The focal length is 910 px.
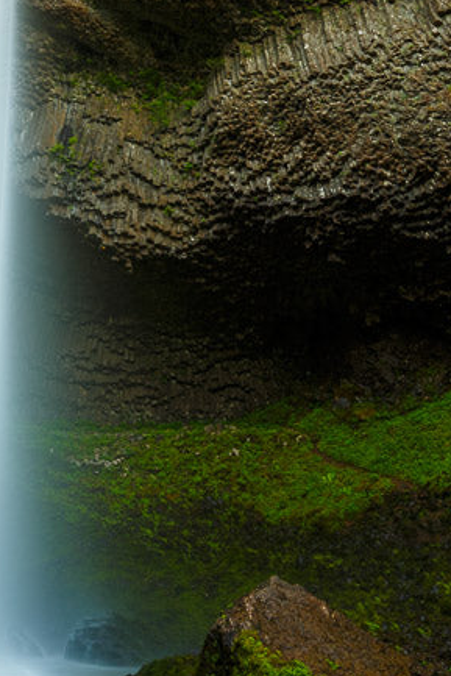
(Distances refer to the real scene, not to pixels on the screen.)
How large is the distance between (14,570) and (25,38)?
6620mm

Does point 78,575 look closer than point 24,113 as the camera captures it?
Yes

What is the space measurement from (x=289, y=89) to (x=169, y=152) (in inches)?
69.1

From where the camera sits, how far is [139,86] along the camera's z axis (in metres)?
12.0

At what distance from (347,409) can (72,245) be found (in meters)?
4.38

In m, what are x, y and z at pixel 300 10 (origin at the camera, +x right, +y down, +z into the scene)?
(0.94, -4.16, 11.36)

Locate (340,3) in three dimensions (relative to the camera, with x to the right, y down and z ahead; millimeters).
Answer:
(1445, -4211, 11313)

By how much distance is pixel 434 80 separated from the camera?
1106 cm

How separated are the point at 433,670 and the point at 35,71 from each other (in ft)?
28.6

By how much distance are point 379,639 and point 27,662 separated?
348 centimetres

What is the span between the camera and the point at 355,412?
1263cm

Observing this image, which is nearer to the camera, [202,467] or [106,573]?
[106,573]

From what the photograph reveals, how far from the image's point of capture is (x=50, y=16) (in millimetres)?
11310

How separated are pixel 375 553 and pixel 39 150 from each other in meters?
6.58

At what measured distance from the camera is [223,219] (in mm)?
11751

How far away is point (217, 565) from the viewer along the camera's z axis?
31.6ft

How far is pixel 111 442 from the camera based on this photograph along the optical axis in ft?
40.8

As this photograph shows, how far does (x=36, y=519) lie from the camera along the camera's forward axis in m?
10.6

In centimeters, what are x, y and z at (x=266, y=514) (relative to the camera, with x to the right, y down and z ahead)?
(43, 194, 1044)

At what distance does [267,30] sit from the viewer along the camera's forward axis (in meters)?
11.5
